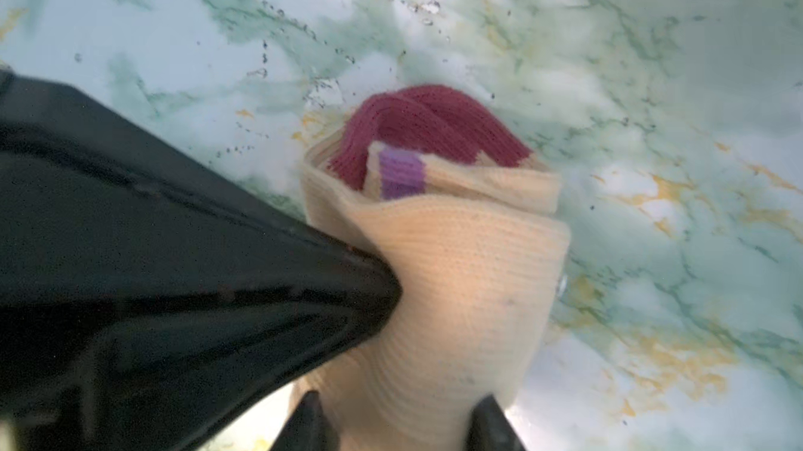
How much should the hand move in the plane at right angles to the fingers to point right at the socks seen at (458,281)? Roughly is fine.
Right by 1 cm, up by 3 cm

